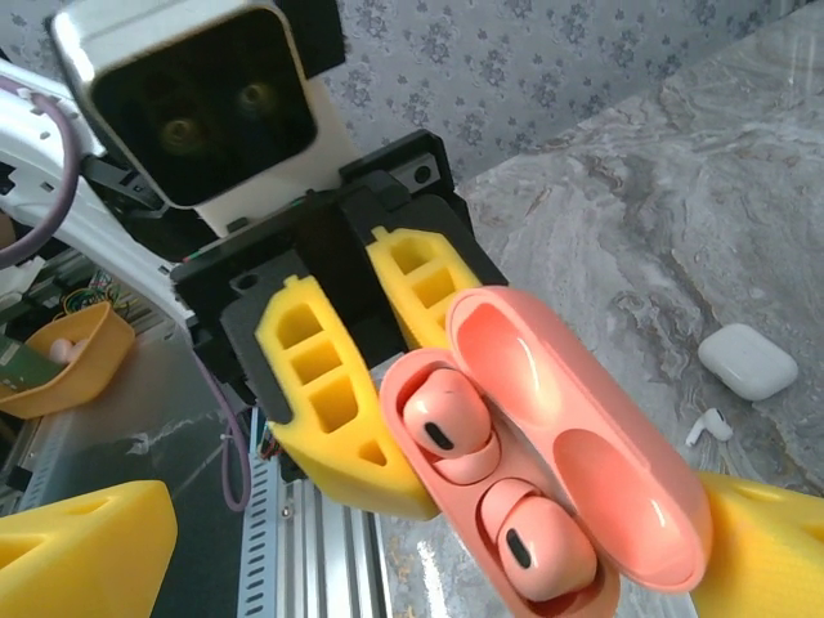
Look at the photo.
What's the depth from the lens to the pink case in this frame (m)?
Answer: around 0.082 metres
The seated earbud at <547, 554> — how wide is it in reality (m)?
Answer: around 0.014 metres
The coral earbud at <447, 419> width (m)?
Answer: around 0.016 metres
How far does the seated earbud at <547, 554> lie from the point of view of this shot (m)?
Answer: around 0.083 metres
